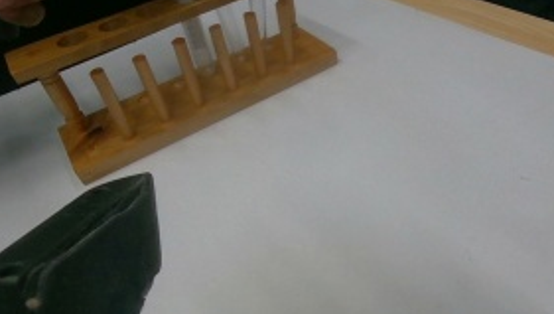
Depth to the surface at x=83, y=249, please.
Maybe 6.6 centimeters.
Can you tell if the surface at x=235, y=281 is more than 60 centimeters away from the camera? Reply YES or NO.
NO.
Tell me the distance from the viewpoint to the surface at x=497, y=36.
Depth: 42.9 centimeters.
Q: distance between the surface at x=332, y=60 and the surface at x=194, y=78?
About 13.0 centimeters.
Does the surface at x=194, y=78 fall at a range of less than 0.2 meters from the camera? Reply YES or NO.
NO.
